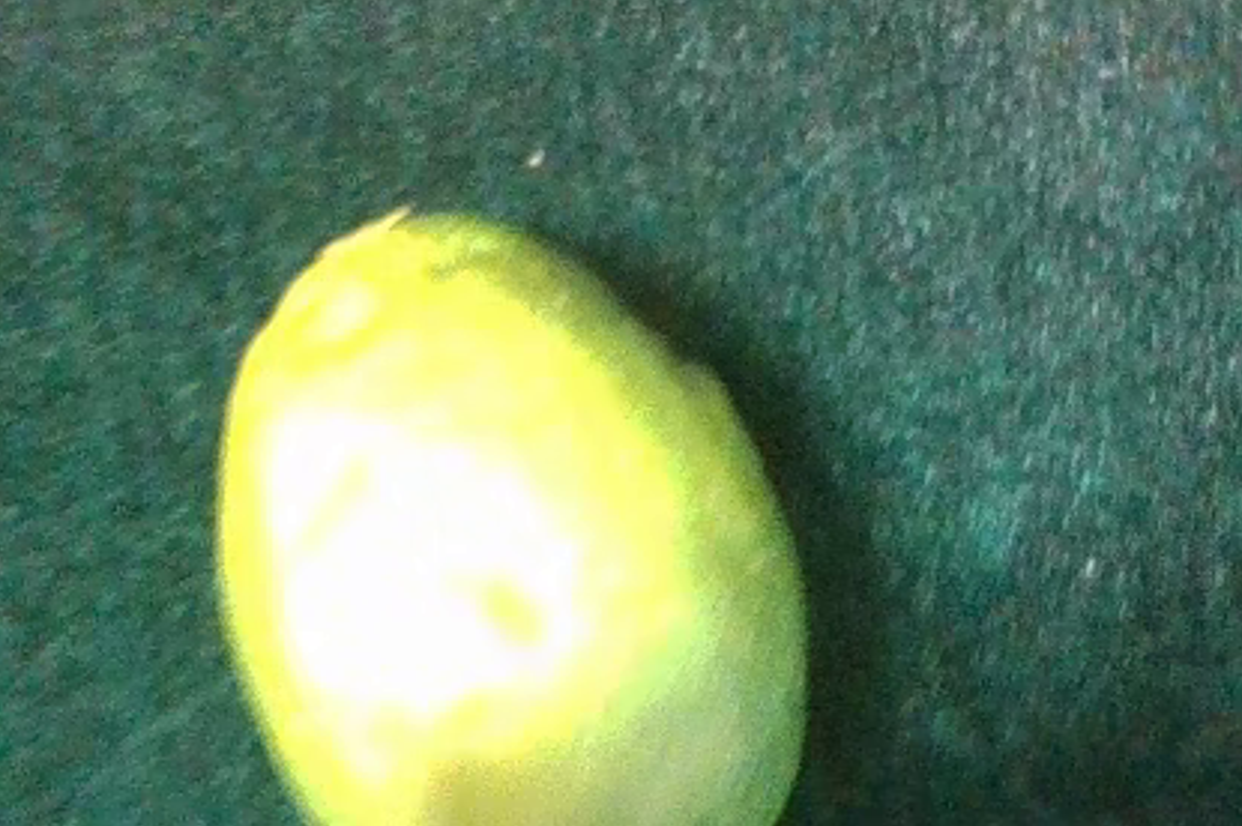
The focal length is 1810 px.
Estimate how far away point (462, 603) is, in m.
0.18
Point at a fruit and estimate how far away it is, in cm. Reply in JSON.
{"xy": [516, 597], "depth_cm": 18.3}
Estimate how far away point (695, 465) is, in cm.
19.2
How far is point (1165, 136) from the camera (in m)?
0.23
